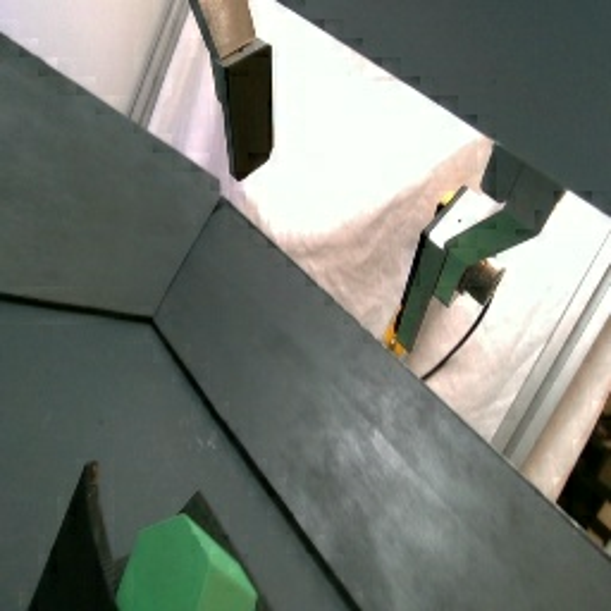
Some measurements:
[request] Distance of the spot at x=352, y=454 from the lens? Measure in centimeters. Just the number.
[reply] 40.6
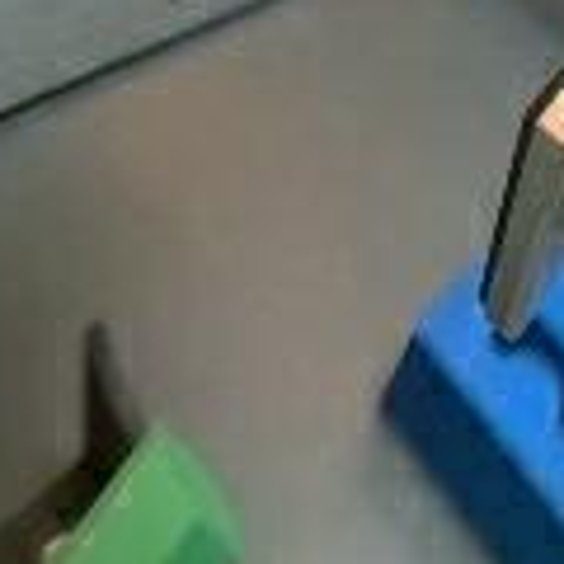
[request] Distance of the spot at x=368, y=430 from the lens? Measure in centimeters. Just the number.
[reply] 34.5
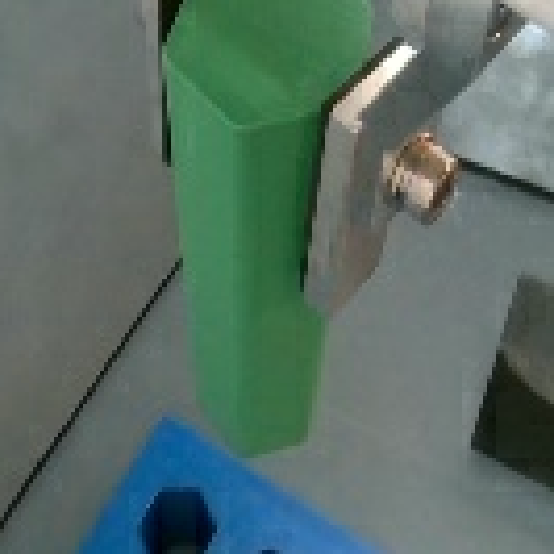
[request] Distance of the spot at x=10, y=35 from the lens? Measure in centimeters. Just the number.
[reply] 46.5
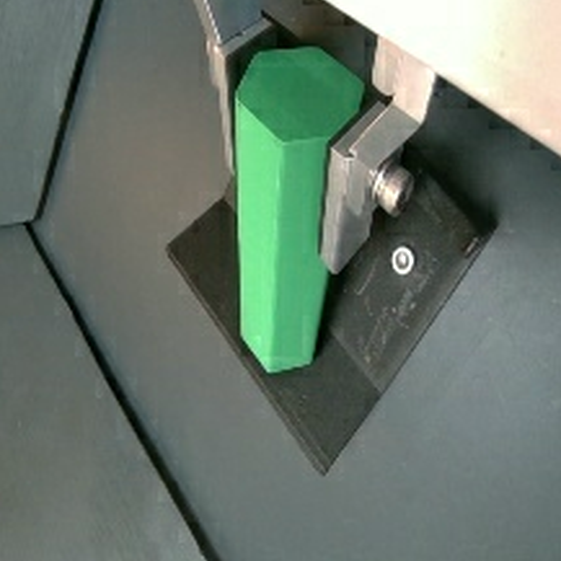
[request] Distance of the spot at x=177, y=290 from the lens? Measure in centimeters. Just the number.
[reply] 26.7
